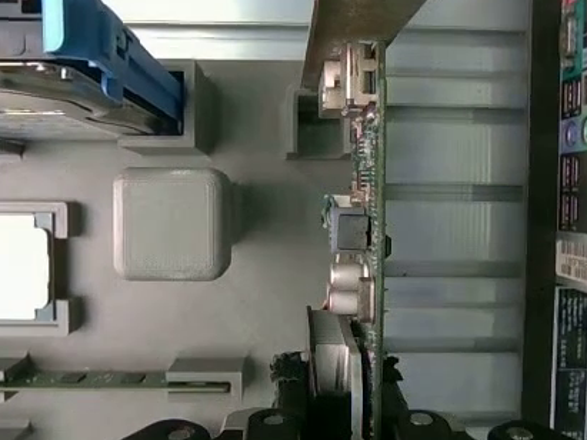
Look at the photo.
Query: How far does the shiny ribbed metal table at (456, 166) lie from the point of view of this shot? Roughly is fine.
Result: around 0.29 m
Query: Is the gap between the camera and point (200, 2) smaller than 0.5 m?
Result: yes
Query: What is the depth value of the matt grey plastic tray at (263, 310)? Roughly is fine.
Result: around 0.29 m
Query: please estimate depth for point (163, 55)
Roughly is fine.
Result: around 0.29 m
